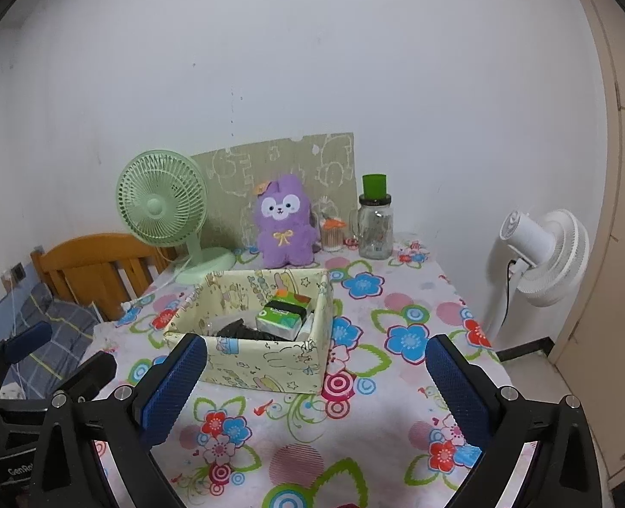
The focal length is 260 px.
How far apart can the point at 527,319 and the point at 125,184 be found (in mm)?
1466

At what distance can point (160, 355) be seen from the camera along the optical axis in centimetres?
37.3

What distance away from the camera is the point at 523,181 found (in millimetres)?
605

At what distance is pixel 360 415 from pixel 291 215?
43.9 centimetres

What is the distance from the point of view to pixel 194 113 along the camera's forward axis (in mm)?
575

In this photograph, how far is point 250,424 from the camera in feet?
0.86

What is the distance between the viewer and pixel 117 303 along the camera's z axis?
82.8 cm

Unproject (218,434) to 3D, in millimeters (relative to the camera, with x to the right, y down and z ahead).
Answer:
(-114, 216, 248)

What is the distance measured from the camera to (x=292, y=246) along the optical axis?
585mm

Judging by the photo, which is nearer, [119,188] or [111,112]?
[119,188]

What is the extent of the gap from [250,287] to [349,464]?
0.29m

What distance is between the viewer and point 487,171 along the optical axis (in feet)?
2.00

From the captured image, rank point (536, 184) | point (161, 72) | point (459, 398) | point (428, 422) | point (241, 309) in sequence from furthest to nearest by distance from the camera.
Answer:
point (536, 184), point (161, 72), point (241, 309), point (428, 422), point (459, 398)

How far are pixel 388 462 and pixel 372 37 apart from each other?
2.632ft

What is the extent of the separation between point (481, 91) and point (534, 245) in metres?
0.44

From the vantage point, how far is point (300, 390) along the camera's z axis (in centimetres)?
29.0

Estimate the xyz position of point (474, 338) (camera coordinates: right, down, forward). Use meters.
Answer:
(0.247, 0.127, 0.334)

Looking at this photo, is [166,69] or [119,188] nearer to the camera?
[119,188]

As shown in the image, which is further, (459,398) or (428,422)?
(428,422)

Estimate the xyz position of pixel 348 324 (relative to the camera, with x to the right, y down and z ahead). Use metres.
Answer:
(0.057, 0.112, 0.409)

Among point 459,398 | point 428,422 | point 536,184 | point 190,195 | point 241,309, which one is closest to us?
point 459,398

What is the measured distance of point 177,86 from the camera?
53.6 centimetres

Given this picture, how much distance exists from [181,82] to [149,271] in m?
0.61
